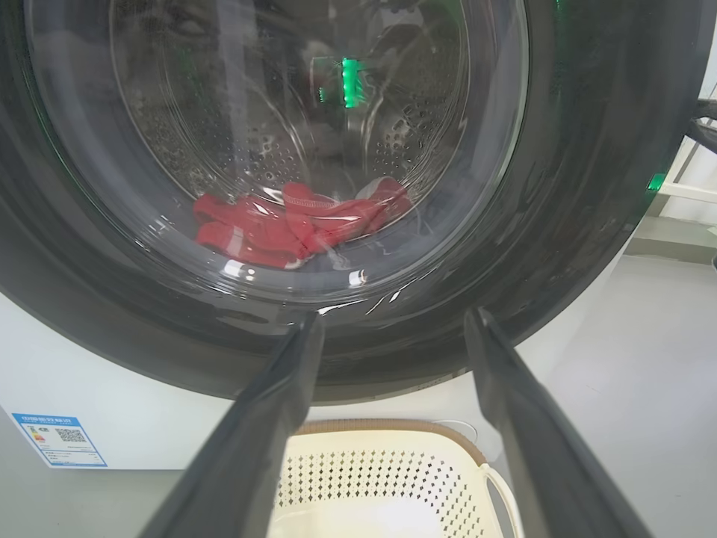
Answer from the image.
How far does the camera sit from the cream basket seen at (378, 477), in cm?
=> 46.2 cm from the camera.
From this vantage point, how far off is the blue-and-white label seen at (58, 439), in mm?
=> Close to 426 mm.
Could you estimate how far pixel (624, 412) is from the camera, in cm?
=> About 63.4 cm from the camera.
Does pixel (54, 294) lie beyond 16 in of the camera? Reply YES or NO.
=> NO
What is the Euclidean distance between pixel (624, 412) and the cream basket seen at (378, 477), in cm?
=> Roughly 50.1 cm in a straight line.
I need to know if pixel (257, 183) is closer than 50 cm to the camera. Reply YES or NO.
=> YES
